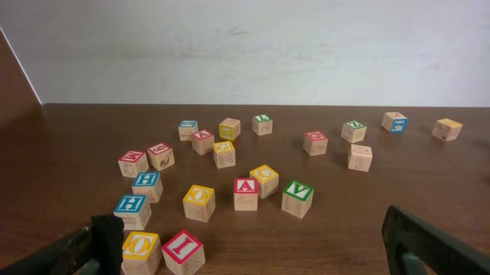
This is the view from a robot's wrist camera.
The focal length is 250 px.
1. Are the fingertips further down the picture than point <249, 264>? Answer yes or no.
No.
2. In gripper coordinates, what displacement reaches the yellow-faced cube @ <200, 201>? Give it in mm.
Left: 54 millimeters / down: 126 millimeters / forward: 161 millimeters.
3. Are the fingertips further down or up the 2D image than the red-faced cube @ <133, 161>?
Down.
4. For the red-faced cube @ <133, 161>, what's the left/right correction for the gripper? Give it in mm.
Left: 166 millimeters.
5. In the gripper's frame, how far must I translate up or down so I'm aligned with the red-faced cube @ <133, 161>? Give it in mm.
Down: 121 millimeters.
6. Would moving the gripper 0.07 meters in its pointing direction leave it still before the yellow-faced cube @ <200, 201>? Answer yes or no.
Yes.
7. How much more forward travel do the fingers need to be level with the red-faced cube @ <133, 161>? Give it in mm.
244 millimeters.
